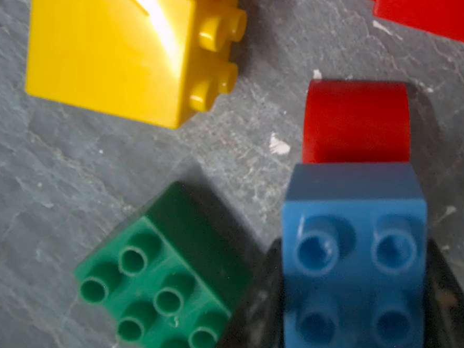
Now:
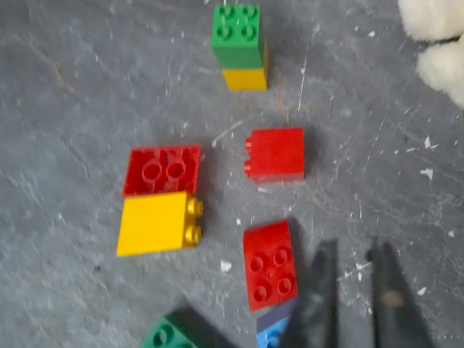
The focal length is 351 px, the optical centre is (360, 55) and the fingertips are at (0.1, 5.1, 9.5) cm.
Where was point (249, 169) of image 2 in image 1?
out of view
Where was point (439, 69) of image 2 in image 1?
out of view
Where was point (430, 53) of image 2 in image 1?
out of view
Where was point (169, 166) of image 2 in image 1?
out of view
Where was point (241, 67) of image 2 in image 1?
out of view
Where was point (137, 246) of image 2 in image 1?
[68, 95]
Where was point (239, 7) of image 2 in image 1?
out of view
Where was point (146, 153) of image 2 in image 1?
out of view
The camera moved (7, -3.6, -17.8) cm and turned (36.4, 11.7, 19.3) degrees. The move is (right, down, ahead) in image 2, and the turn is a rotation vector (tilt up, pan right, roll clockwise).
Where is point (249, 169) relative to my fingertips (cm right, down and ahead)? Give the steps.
Match in image 1: out of view, so can't triangulate
Depth by eye ≈ 25.5 cm
Right of the camera ≈ -8.0 cm
Down from the camera ≈ 7.7 cm
Offset = (right, down, depth) − fingertips = (-8.0, 7.7, 25.5) − (0.1, 5.1, 9.5) = (-8.1, 2.6, 16.0) cm
Would the fingertips close on that exact spot? no
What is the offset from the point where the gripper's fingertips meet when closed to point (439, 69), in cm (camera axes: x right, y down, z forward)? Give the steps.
Match in image 1: out of view, so can't triangulate
Depth by eye ≈ 31.1 cm
Right of the camera = (x − centre x) × depth ÷ focal length = (439 − 360) × 31.1 ÷ 351 = 7.0 cm
Down from the camera = (y − centre y) × depth ÷ focal length = (69 − 55) × 31.1 ÷ 351 = 1.2 cm
Offset = (right, down, depth) − fingertips = (7.0, 1.2, 31.1) − (0.1, 5.1, 9.5) = (6.9, -3.9, 21.6) cm
Would the fingertips close on that exact spot? no
